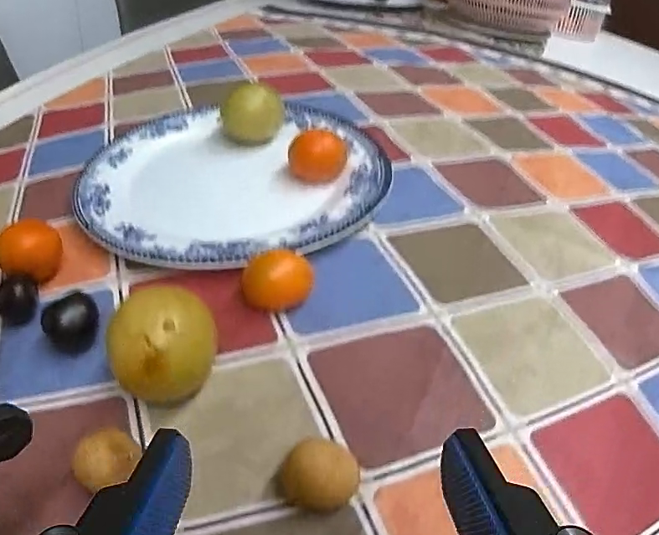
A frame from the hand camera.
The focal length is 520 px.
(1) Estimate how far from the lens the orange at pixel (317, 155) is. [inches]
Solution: Roughly 13.3 inches
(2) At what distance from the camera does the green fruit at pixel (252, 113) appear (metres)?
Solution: Roughly 0.372 metres
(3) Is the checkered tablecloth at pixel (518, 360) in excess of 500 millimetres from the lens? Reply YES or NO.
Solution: NO
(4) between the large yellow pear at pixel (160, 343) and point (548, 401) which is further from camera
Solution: Point (548, 401)
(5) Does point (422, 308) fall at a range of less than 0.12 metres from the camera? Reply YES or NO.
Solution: NO
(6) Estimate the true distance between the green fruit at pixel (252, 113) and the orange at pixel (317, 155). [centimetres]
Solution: Roughly 7.2 centimetres
